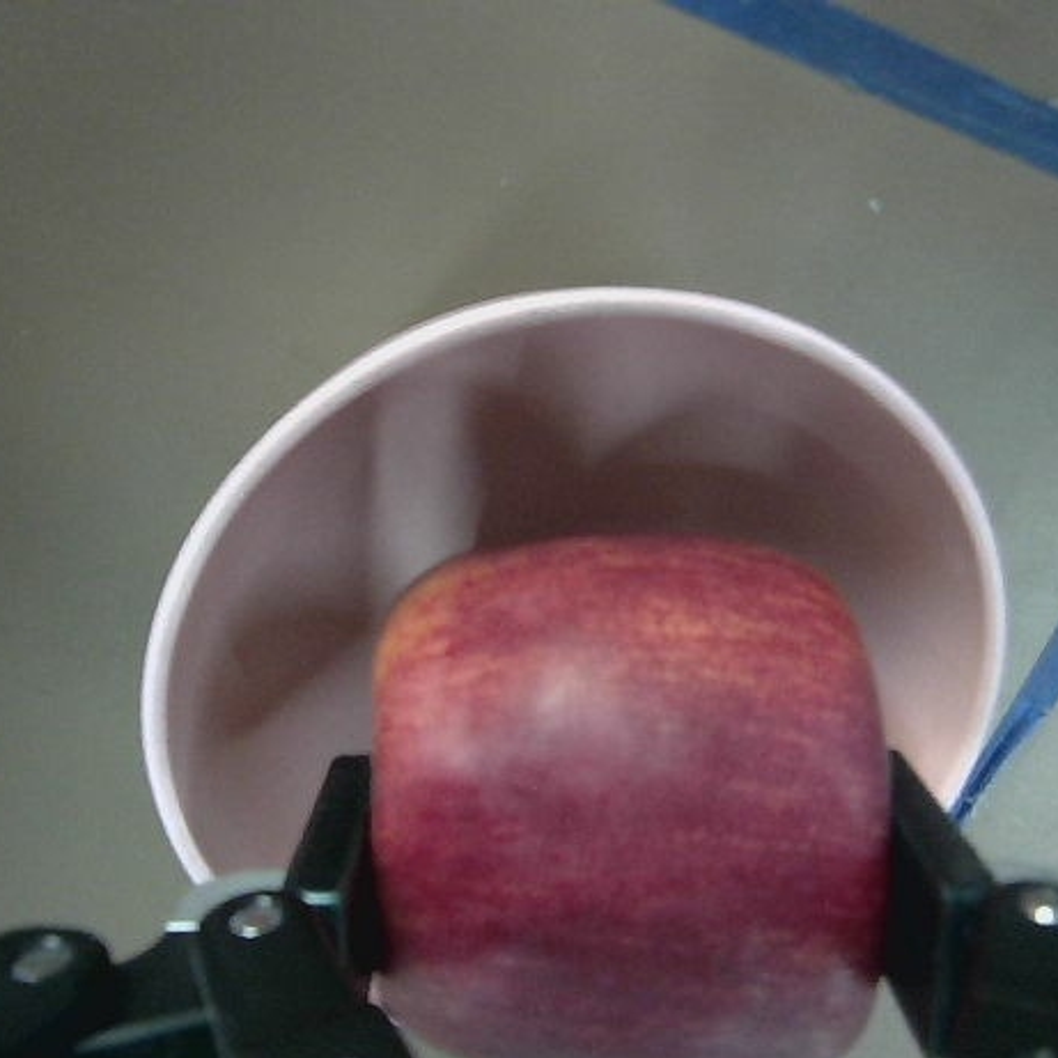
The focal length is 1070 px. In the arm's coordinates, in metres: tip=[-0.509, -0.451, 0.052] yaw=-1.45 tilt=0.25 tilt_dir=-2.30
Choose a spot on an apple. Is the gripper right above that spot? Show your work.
Apple: pixel (634, 781)
Going straight down, the gripper lands at: (614, 807)
Error right in the picture ≈ -0.003 m
Error up in the picture ≈ 0.024 m
Picture right, in the arm's axes = (cos(yaw), sin(yaw)) = (cos(-1.45), sin(-1.45)) = (0.121, -0.993)
Picture up, in the arm's axes = (-sin(yaw), cos(yaw)) = (0.993, 0.121)
Move = error right * picture right + error up * picture up = -0.003 * (0.121, -0.993) + 0.024 * (0.993, 0.121) = (0.023, 0.006) m
New position = tip + move = (-0.509, -0.451) + (0.023, 0.006) = (-0.486, -0.445) m
Length of the move = sqrt(0.023^2 + 0.006^2) = 0.024 m
Lined up (within 0.02 m)? 0.024 >= 0.02, so no
